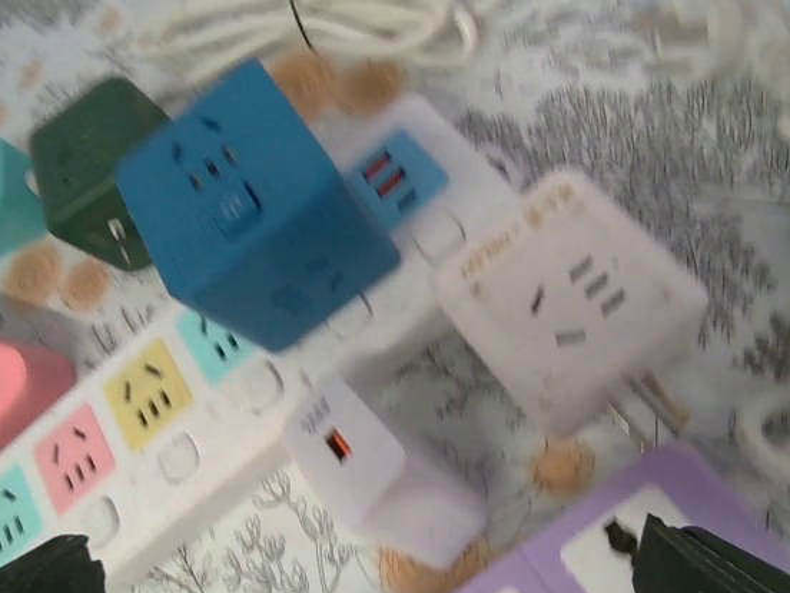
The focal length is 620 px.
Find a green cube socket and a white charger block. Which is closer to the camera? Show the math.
Green cube socket: pixel (106, 121), depth ≈ 25.3 cm
White charger block: pixel (385, 483), depth ≈ 16.6 cm
Depths: 16.6 < 25.3
Answer: white charger block
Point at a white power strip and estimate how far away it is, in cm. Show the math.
Location: (132, 493)
Opposite edges: (148, 328), (275, 468)
Span in the image = √((275 − 148)² + (468 − 328)²) = 189 px
Actual span ≈ 7.8 cm
Depth = focal length × actual span / span in the image = 620 × 7.8 / 189 = 25.6 cm
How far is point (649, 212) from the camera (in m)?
0.221
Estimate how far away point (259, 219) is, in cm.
16.7
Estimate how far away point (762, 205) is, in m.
0.208
